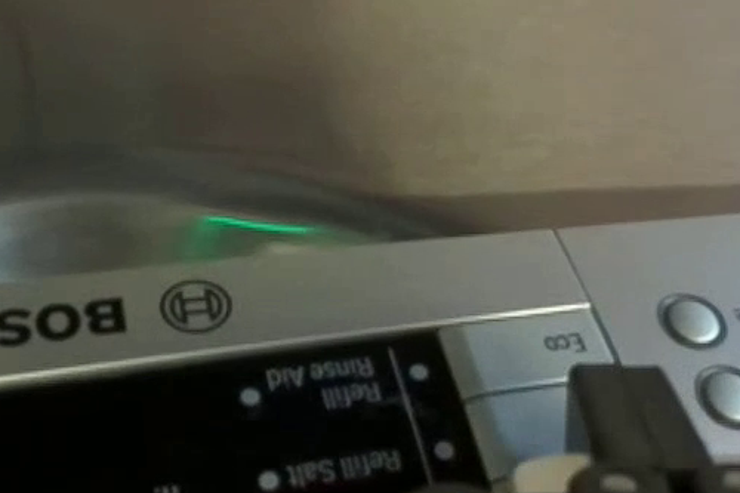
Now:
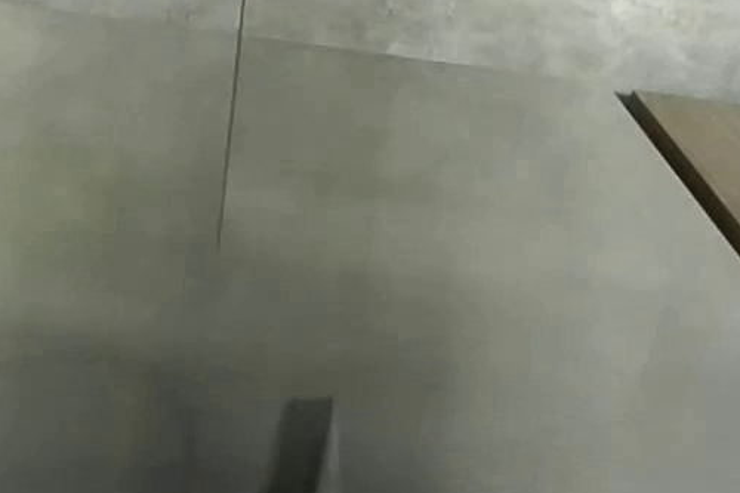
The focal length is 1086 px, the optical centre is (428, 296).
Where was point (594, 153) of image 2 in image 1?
out of view
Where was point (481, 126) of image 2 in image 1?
out of view
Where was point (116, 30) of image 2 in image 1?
out of view
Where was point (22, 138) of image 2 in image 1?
out of view
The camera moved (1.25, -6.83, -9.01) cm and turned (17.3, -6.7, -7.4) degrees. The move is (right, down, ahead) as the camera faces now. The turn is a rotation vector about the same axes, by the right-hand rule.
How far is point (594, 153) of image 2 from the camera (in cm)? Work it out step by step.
Match in image 1: out of view, so can't triangulate
Depth by eye ≈ 72.1 cm
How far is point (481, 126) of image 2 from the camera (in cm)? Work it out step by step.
Match in image 1: out of view, so can't triangulate
Depth by eye ≈ 72.6 cm
